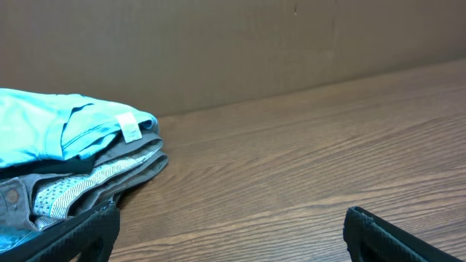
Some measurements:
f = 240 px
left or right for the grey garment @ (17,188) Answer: Left
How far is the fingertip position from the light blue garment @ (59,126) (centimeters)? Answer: 31.5 centimeters
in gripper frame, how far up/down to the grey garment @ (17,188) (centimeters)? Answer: Down by 9.8 centimeters
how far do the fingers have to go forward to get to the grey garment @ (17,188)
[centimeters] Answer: 13.4 centimeters
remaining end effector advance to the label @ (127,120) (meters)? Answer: 0.273 meters
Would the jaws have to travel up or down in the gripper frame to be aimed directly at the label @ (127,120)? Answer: Down
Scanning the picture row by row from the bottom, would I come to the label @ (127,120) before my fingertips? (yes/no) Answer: No
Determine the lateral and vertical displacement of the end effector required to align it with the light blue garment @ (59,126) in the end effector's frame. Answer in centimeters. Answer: Left by 22.9 centimeters, down by 5.8 centimeters
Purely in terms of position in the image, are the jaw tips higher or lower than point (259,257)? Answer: Higher
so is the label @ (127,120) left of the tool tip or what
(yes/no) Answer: Yes
